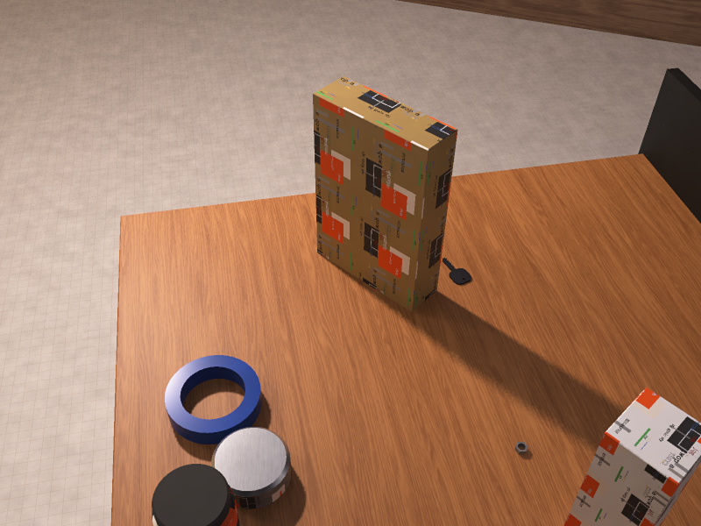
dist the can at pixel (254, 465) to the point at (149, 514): 12.2 cm
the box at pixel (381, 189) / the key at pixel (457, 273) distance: 21.1 cm
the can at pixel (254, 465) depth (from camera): 78.9 cm
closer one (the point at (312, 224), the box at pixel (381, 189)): The box at pixel (381, 189)
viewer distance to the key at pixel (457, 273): 104.8 cm
